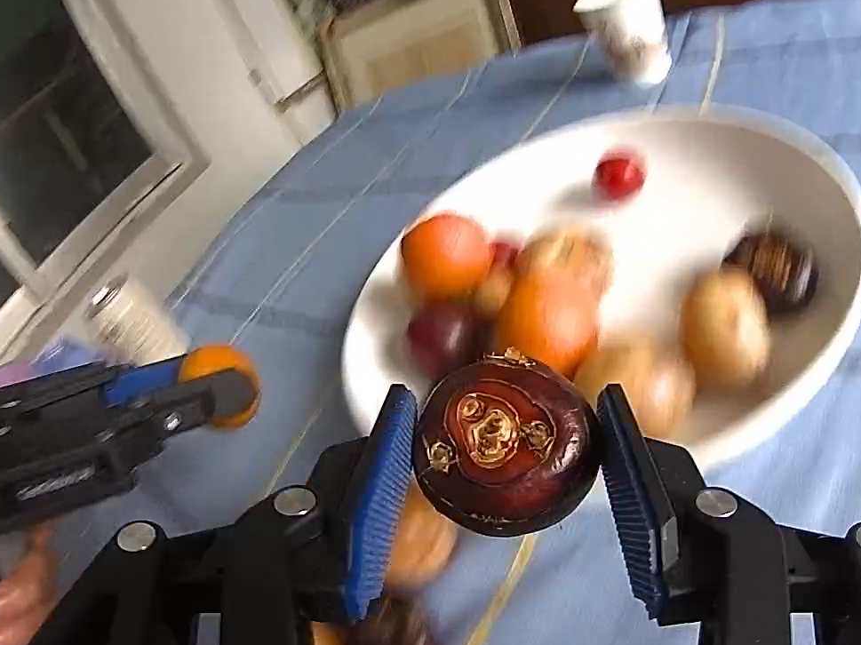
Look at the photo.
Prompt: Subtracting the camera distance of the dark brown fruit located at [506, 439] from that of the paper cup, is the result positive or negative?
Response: Positive

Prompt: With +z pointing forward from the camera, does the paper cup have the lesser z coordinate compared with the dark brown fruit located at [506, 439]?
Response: No

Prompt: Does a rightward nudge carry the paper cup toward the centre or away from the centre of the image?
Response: Away from the centre

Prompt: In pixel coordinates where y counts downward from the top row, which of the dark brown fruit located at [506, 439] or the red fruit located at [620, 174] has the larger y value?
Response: The dark brown fruit

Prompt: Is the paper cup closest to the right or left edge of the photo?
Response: Right

